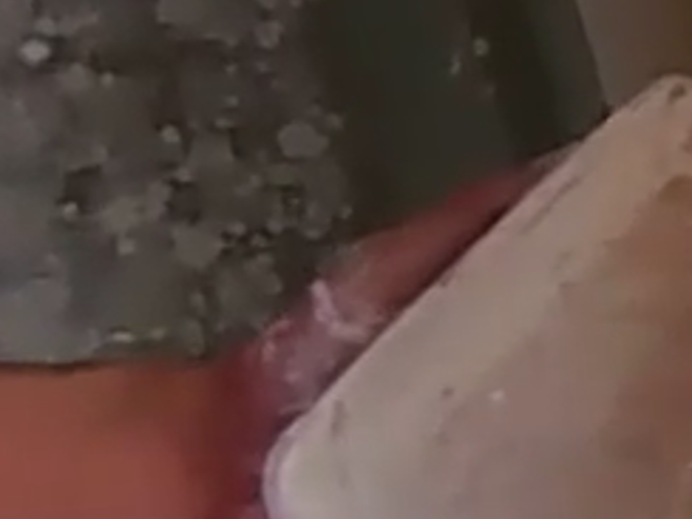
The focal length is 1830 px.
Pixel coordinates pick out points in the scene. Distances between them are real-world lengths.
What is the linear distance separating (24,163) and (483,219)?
1.281 metres

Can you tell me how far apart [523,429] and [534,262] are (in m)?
0.045

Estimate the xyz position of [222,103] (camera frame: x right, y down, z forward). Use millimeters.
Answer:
(-115, -145, 1731)

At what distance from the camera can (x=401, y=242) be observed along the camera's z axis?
47.0cm

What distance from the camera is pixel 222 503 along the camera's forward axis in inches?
18.66

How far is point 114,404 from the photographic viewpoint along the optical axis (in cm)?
47.9

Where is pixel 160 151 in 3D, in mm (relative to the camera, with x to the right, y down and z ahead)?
(-171, -99, 1713)

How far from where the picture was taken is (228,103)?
1.731m

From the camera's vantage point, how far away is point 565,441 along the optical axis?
0.485 metres

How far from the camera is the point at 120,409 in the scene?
47.9cm

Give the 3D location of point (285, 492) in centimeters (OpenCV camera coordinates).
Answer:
(-1.4, 5.4, 42.4)

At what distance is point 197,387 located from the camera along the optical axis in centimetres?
48.0

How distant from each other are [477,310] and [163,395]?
3.35 inches

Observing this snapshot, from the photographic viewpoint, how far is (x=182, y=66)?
1.737 metres

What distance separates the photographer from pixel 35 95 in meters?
1.714

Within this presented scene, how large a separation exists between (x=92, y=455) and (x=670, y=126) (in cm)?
17.5
